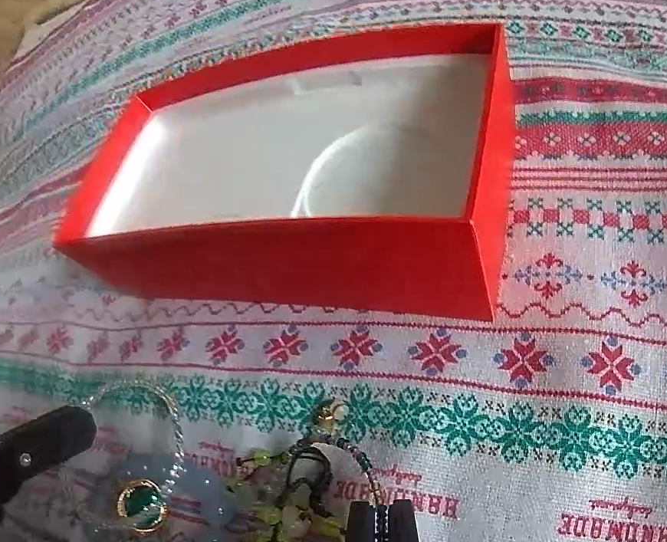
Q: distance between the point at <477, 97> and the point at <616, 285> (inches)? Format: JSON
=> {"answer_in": 3.1}
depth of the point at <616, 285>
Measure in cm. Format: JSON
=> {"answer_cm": 13.7}
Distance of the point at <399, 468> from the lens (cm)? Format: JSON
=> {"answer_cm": 13.2}
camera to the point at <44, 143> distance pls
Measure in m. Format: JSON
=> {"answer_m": 0.351}
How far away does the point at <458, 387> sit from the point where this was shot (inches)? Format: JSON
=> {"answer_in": 5.5}
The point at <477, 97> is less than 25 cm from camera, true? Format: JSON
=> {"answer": true}
